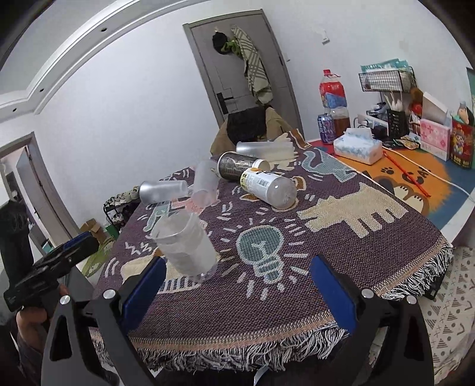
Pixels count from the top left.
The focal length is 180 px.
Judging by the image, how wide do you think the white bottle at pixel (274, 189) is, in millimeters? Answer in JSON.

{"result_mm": 59}

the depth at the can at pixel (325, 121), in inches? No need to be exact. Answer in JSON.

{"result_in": 22}

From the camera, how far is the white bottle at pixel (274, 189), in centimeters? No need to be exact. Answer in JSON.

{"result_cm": 34}

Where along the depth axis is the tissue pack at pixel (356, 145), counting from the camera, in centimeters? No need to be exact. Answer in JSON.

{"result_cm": 42}

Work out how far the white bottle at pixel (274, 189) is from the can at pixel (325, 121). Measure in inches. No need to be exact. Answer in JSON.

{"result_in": 17}

